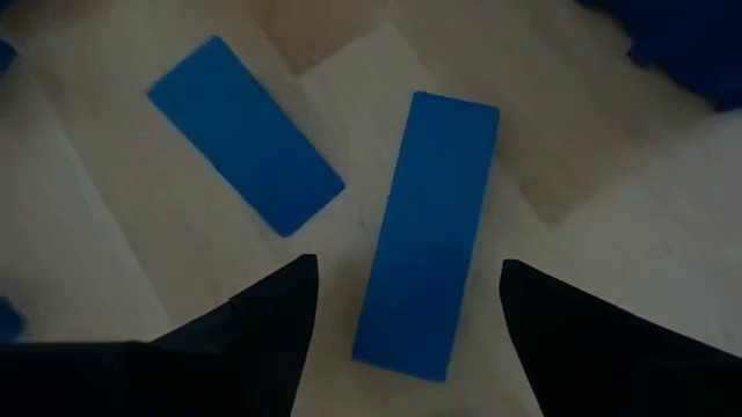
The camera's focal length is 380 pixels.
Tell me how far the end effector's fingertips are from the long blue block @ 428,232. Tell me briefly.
Around 1.5 centimeters to the long blue block @ 428,232.
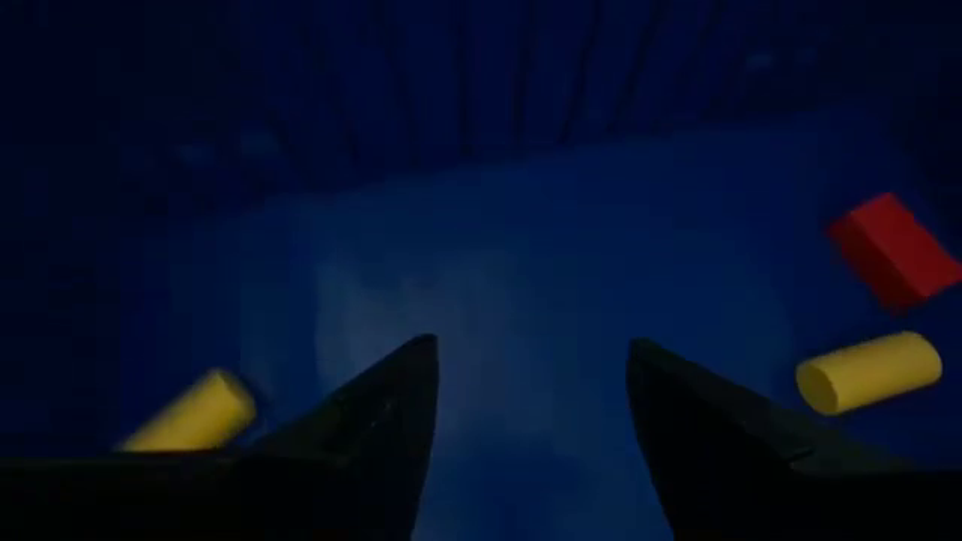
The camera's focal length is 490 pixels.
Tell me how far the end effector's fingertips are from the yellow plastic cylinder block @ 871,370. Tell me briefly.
Around 23.6 centimeters to the yellow plastic cylinder block @ 871,370.
